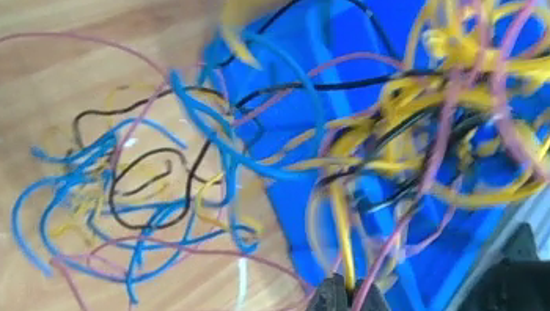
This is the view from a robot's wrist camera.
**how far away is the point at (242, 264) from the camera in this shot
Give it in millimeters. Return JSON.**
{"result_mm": 407}

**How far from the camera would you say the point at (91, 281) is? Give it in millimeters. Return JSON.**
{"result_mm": 331}

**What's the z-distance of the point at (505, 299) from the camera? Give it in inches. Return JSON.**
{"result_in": 25.3}

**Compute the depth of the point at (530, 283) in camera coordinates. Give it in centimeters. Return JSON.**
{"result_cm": 63.2}

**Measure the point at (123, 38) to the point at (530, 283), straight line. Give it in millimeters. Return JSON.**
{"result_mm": 459}

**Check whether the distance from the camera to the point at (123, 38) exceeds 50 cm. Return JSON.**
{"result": false}

